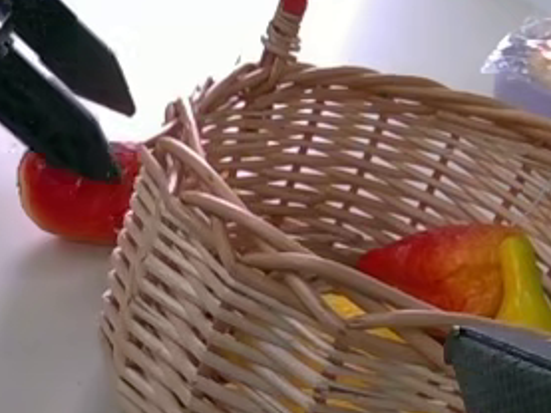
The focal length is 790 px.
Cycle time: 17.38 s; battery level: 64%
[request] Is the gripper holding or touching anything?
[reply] It doesn't seem to be holding anything, though a black finger overlaps a red item in the view, so contact is hard to judge.
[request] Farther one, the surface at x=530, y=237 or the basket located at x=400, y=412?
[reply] the surface at x=530, y=237
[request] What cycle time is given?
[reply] The cycle time is 17.38 s.
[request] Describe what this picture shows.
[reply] A woven wicker basket with red and yellow fruit-like items inside, another red item beside it, and black gripper parts at the edges of the view.
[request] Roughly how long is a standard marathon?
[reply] A standard marathon is about 42.2 kilometres, or 26.2 miles.
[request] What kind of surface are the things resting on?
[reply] They are on a plain, pale white or light grey surface.
